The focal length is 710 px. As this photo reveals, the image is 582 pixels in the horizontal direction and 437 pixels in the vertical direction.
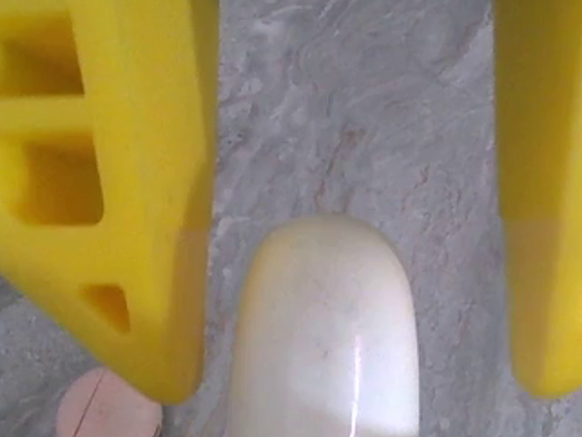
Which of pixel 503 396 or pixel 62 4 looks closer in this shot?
pixel 62 4

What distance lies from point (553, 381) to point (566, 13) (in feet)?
0.122

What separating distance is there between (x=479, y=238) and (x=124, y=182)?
1.015ft

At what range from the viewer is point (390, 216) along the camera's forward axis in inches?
14.63

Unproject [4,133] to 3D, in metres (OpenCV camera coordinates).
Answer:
(-0.027, -0.008, 0.068)

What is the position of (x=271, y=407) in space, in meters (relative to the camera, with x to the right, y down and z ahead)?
(-0.002, 0.018, 0.066)

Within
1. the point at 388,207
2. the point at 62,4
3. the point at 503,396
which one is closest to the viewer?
the point at 62,4

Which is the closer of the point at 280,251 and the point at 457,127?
the point at 280,251

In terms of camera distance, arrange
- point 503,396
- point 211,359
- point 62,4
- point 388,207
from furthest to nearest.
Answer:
point 388,207
point 211,359
point 503,396
point 62,4

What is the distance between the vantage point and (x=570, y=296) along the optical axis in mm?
69

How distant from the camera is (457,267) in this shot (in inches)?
13.84

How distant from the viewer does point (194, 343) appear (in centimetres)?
8.9

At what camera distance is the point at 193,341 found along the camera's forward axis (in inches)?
3.44

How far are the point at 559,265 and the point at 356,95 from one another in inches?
13.82

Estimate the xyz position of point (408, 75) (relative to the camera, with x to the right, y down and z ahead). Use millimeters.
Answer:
(68, -83, 412)

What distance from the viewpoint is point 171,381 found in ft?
0.257

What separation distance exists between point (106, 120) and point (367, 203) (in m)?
0.316

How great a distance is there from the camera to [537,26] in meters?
0.078

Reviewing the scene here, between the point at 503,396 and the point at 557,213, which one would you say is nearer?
the point at 557,213

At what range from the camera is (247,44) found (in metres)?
0.443

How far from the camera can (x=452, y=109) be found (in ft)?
1.299

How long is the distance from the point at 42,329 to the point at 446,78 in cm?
26.1

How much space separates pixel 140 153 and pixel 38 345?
33.3cm
